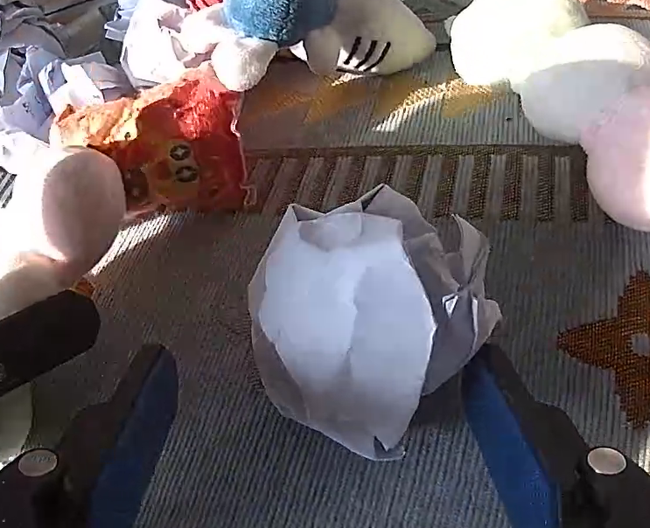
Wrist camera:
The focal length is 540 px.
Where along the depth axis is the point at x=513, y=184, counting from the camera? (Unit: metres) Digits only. 0.158
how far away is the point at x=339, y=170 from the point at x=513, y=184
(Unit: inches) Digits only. 2.3
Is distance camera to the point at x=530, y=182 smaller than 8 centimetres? No.
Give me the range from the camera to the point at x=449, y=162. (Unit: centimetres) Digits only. 17.0
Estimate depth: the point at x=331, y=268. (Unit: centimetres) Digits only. 10.1
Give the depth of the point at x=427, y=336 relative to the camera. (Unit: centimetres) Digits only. 9.6
